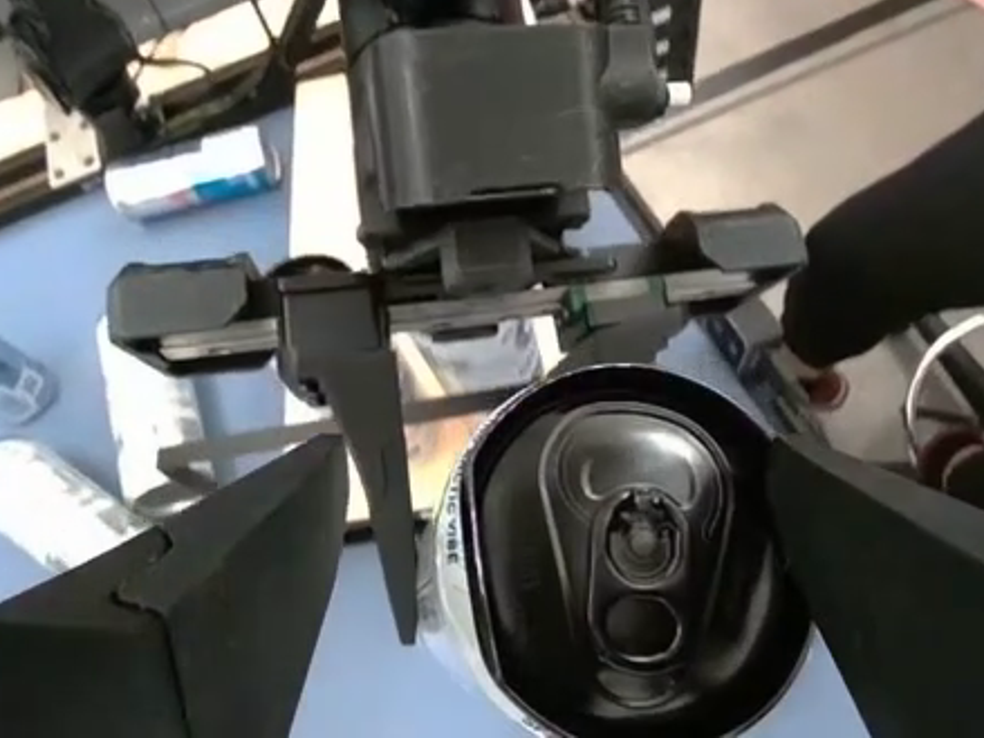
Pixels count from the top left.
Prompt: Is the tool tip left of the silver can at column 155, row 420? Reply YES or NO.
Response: NO

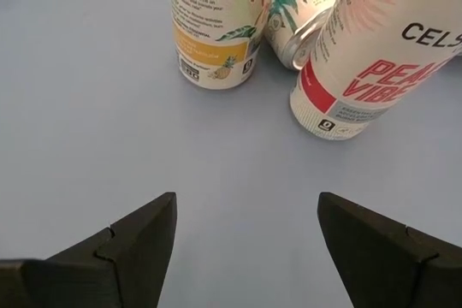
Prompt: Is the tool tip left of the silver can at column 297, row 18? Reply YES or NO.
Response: YES

